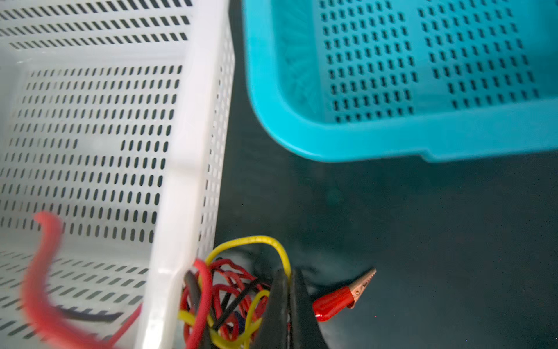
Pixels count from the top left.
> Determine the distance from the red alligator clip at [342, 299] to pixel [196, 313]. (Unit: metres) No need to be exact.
0.12
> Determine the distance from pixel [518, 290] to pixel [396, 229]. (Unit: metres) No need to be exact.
0.09
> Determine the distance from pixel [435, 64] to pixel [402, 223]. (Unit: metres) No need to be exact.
0.13
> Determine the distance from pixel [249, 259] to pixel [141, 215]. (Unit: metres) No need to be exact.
0.11
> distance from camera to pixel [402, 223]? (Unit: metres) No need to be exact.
0.16
